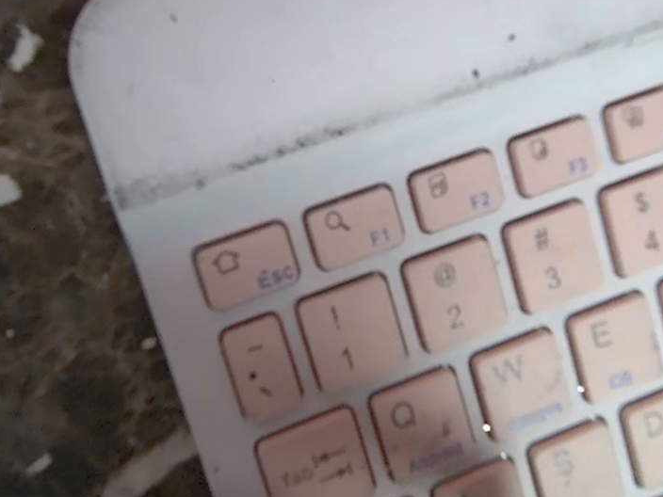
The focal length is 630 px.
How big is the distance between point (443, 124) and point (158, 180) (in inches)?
1.71

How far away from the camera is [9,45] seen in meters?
0.09

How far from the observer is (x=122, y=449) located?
10.4 centimetres

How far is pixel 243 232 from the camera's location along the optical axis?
0.315ft

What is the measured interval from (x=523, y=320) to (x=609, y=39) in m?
0.04

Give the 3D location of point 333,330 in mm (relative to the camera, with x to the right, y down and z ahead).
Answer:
(1, 11, 98)

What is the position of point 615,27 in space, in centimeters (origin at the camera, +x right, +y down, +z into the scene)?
(4.5, -3.3, 9.7)

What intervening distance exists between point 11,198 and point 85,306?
0.72 inches

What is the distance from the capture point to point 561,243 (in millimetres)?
99

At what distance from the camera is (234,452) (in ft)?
0.33

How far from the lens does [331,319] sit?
0.321 feet

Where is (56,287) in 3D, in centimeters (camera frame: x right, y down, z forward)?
(-4.1, 0.5, 10.0)

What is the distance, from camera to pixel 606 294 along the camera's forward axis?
0.10 metres

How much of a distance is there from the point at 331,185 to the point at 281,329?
2.2 cm

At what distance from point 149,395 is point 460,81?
0.07 m

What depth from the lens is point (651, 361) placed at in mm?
102

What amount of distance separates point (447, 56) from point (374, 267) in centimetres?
3.3

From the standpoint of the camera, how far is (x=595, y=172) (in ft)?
0.32
